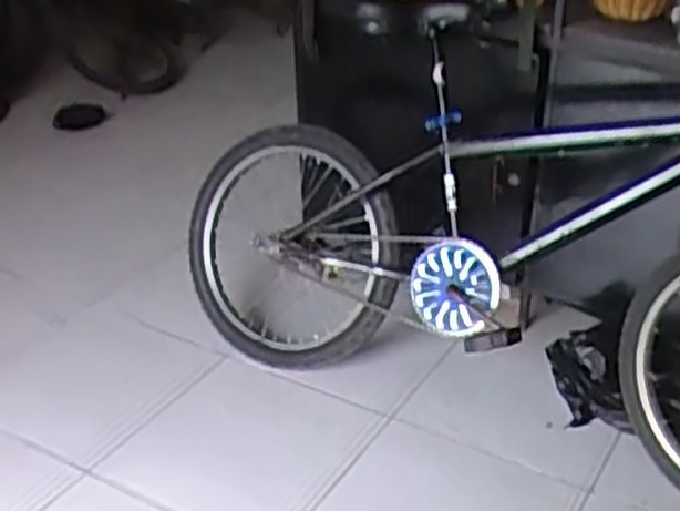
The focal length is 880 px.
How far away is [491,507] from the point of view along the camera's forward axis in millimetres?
1554

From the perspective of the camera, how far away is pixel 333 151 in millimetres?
1710

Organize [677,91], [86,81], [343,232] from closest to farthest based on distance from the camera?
[677,91] < [343,232] < [86,81]

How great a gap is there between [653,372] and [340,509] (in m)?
0.64

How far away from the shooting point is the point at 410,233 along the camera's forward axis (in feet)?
5.39

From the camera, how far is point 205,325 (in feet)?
6.11

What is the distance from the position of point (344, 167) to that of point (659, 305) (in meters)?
0.61

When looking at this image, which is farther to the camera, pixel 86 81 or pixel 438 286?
pixel 86 81

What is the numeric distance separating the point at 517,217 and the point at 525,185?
4.51 inches

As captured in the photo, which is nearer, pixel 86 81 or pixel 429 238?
pixel 429 238

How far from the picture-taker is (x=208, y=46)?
2871mm

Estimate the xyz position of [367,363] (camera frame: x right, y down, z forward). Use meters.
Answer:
(0.054, 0.214, 1.748)

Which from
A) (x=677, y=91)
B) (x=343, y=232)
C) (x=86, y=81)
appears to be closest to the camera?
(x=677, y=91)

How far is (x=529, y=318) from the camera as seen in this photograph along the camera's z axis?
1889 mm

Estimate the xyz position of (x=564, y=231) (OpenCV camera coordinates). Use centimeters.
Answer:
(38.5, -4.2, 149.3)

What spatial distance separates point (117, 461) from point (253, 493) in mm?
327

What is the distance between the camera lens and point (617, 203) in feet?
4.71

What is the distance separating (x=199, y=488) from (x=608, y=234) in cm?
95.6

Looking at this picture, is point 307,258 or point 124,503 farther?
point 307,258

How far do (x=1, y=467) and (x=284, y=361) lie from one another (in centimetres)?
55.3

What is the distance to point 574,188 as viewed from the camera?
65.73 inches

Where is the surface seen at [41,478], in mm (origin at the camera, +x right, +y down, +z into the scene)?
(-528, 396, 1585)

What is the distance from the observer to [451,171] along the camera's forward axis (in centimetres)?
158.5
